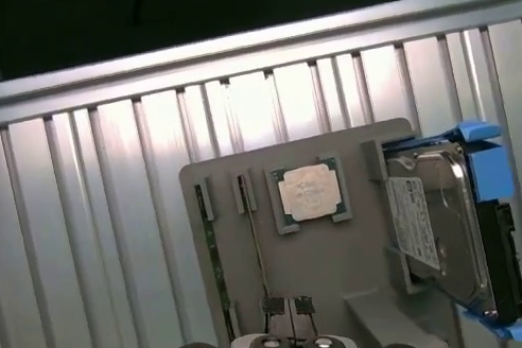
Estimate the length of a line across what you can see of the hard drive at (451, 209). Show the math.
Real size ≈ 10.2 cm
Opposite edges: (439, 141), (470, 311)
Apparent size = sqrt((470 - 439)^2 + (311 - 141)^2) = 173 px
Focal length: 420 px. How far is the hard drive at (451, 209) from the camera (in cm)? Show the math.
Distance = focal length * real size / apparent size = 420 * 10.2 / 173 = 24.8 cm
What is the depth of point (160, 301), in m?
0.365
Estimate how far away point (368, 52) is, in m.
0.371
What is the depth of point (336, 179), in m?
0.351
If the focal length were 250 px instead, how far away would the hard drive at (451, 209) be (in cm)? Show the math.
Distance = focal length * real size / apparent size = 250 * 10.2 / 173 = 14.7 cm
